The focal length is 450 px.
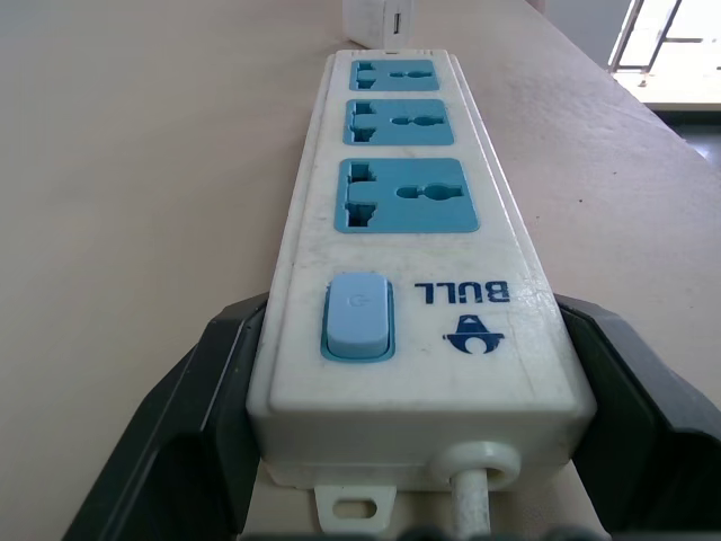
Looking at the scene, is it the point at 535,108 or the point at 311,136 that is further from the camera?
the point at 535,108

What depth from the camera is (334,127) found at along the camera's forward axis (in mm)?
142

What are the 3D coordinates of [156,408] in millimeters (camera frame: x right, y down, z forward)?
(-29, 20, 63)

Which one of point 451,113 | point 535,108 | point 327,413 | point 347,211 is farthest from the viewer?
point 535,108

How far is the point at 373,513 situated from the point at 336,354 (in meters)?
0.04

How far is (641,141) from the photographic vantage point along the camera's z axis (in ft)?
0.69

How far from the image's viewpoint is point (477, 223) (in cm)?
10.2

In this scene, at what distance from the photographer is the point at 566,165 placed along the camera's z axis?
7.69 inches

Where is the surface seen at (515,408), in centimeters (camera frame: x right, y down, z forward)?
(2.4, 2.1, 6.9)

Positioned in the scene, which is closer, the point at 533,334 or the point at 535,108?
the point at 533,334

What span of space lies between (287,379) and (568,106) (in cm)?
23.2

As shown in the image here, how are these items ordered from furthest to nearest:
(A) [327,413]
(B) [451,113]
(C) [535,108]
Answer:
1. (C) [535,108]
2. (B) [451,113]
3. (A) [327,413]

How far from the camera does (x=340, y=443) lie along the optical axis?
75 millimetres

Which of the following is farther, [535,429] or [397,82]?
[397,82]

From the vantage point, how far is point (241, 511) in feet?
0.23

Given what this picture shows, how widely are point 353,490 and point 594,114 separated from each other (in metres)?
0.23

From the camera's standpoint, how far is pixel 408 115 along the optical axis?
147 millimetres

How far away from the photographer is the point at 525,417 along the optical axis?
0.07m

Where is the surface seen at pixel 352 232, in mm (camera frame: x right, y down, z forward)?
(-2, -9, 102)

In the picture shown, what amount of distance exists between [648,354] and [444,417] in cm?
3.3

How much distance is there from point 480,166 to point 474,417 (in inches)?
3.00

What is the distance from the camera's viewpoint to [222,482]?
0.209ft
